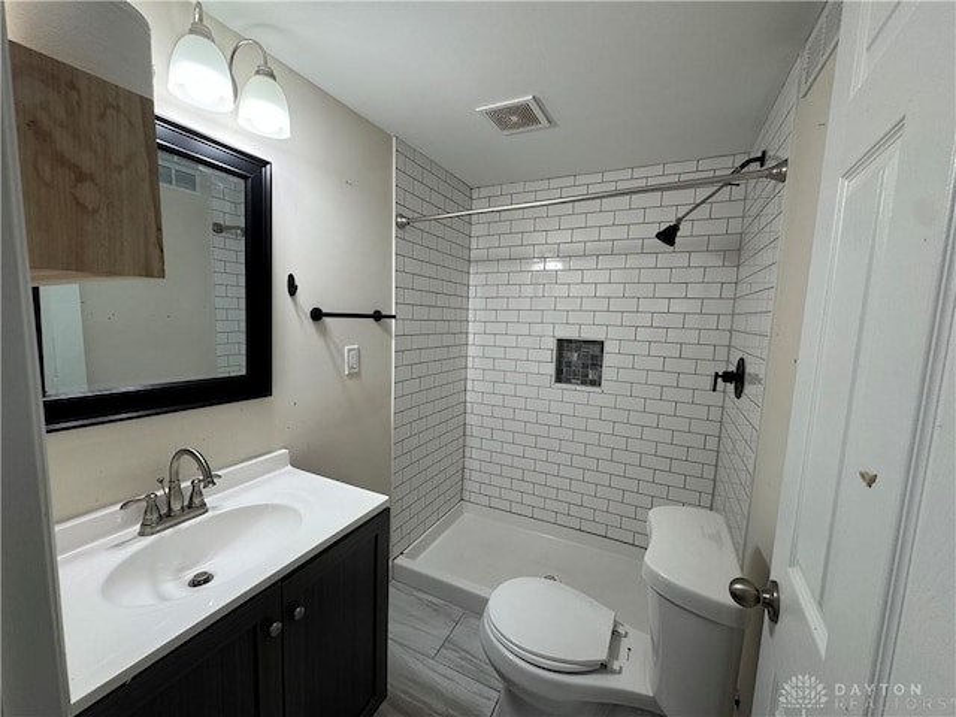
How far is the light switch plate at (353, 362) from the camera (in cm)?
171.7
